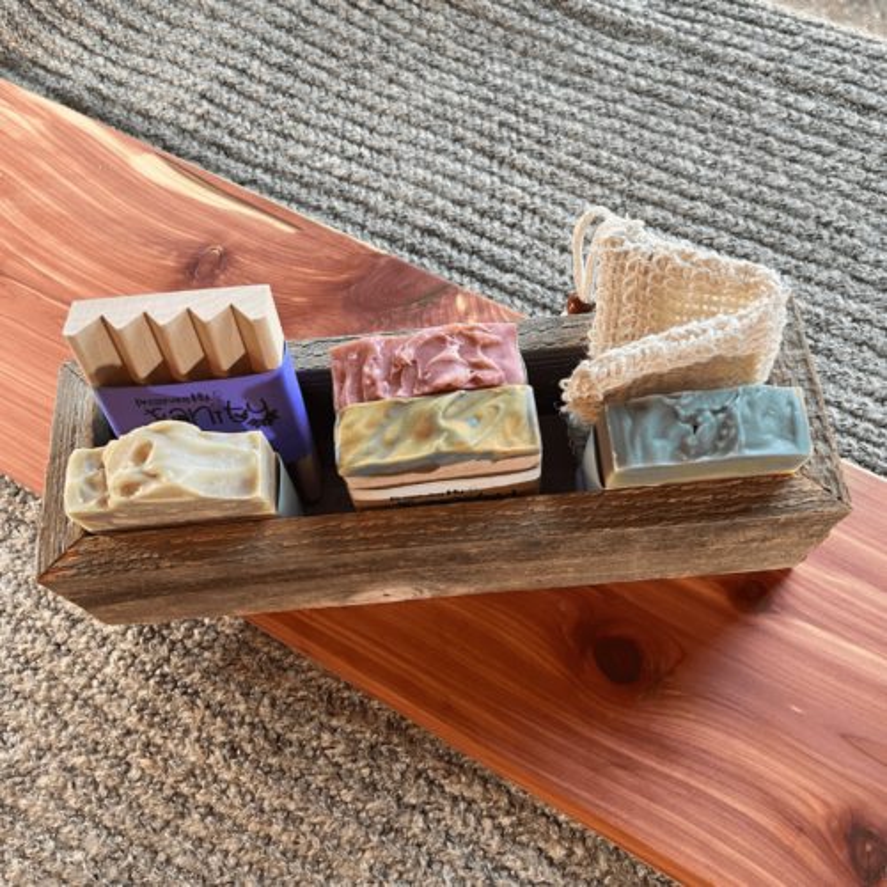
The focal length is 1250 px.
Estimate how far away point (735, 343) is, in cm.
48.6
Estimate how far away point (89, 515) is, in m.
0.497
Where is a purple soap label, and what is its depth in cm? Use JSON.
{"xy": [220, 407], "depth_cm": 52.9}
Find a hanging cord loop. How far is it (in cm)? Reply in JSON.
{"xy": [591, 258], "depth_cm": 54.0}
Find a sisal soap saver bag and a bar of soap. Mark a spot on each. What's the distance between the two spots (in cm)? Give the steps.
Sisal soap saver bag: pixel (667, 318), depth ~ 52.3 cm
Bar of soap: pixel (703, 435), depth ~ 48.8 cm
Offset in the image plane ~ 5.0 cm
Depth offset = 52.3 - 48.8 = 3.5 cm
Distance = sqrt(offset in the image plane**2 + depth offset**2) = sqrt(5.0**2 + 3.5**2) = 6.1 cm
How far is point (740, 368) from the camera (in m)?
0.503
